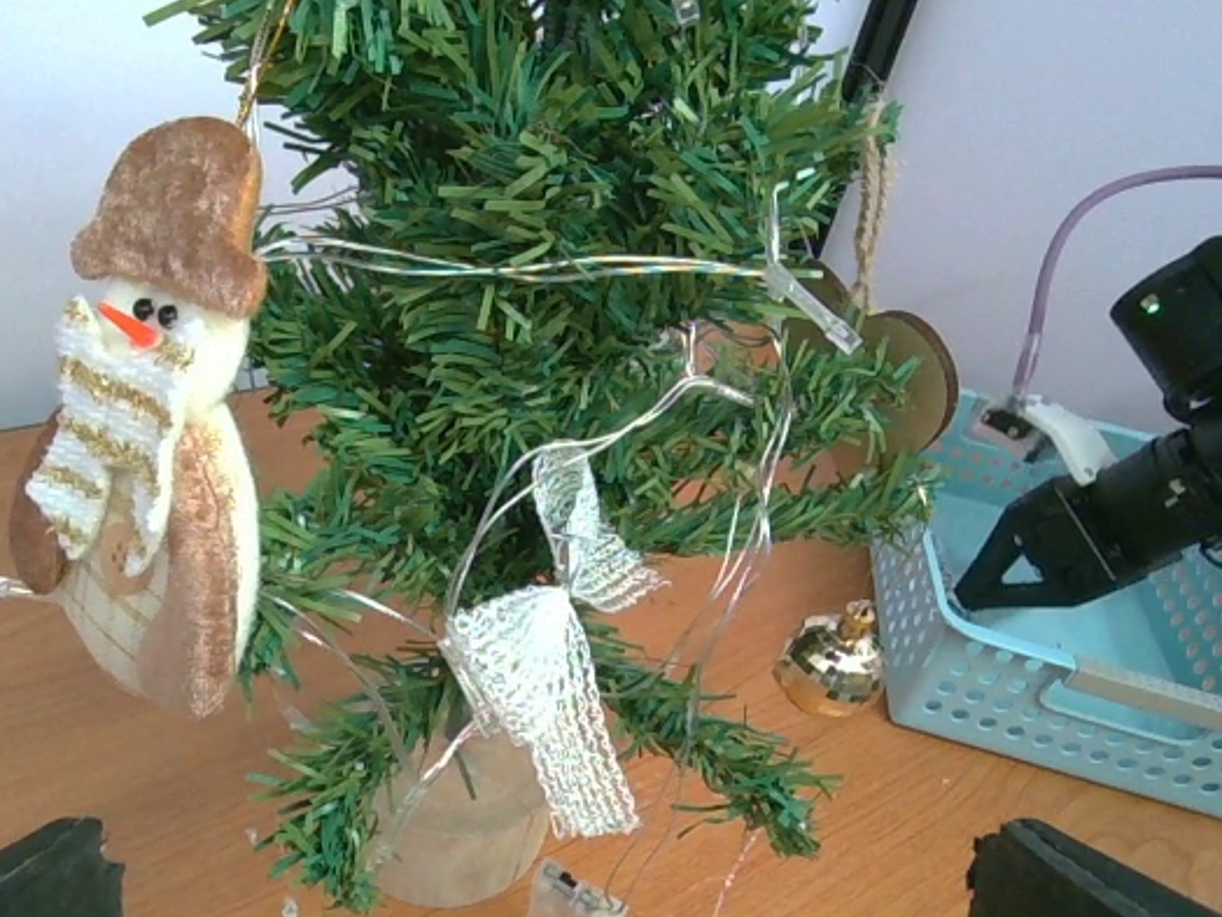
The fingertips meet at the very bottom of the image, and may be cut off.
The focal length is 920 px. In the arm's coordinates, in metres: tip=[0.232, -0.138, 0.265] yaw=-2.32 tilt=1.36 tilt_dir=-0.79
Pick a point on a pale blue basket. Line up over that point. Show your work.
Pale blue basket: at (1150, 689)
Going straight down, the gripper lands: below the picture
Offset right in the picture ≈ 0.320 m
Offset up in the picture ≈ 0.245 m
Picture right, in the arm's axes = (cos(yaw), sin(yaw)) = (cos(-2.32), sin(-2.32)) = (-0.681, -0.732)
Picture up, in the arm's axes = (-sin(yaw), cos(yaw)) = (0.732, -0.681)
Move = offset right × picture right + offset up × picture up = 0.320 × (-0.681, -0.732) + 0.245 × (0.732, -0.681) = (-0.039, -0.401) m
New position = tip + move = (0.232, -0.138) + (-0.039, -0.401) = (0.193, -0.539) m
Distance to move = √((-0.039)² + (-0.401)²) = 0.403 m
Lined up before moving (within 0.02 m)? 0.403 ≥ 0.02, so no
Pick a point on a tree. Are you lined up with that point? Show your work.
Tree: at (507, 122)
Going straight down, the gripper lands: below the picture
Offset right in the picture ≈ -0.015 m
Offset up in the picture ≈ 0.122 m
Picture right, in the arm's axes = (cos(yaw), sin(yaw)) = (cos(-2.32), sin(-2.32)) = (-0.681, -0.732)
Picture up, in the arm's axes = (-sin(yaw), cos(yaw)) = (0.732, -0.681)
Move = offset right × picture right + offset up × picture up = -0.015 × (-0.681, -0.732) + 0.122 × (0.732, -0.681) = (0.100, -0.072) m
New position = tip + move = (0.232, -0.138) + (0.100, -0.072) = (0.332, -0.210) m
Distance to move = √(0.100² + (-0.072)²) = 0.123 m
Lined up (within 0.02 m)? 0.123 ≥ 0.02, so no
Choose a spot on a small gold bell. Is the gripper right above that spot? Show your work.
Small gold bell: at (829, 670)
Going straight down, the gripper lands: below the picture
Offset right in the picture ≈ 0.124 m
Offset up in the picture ≈ 0.174 m
Picture right, in the arm's axes = (cos(yaw), sin(yaw)) = (cos(-2.32), sin(-2.32)) = (-0.681, -0.732)
Picture up, in the arm's axes = (-sin(yaw), cos(yaw)) = (0.732, -0.681)
Move = offset right × picture right + offset up × picture up = 0.124 × (-0.681, -0.732) + 0.174 × (0.732, -0.681) = (0.043, -0.209) m
New position = tip + move = (0.232, -0.138) + (0.043, -0.209) = (0.275, -0.347) m
Distance to move = √(0.043² + (-0.209)²) = 0.213 m
Lined up (within 0.02 m)? 0.213 ≥ 0.02, so no
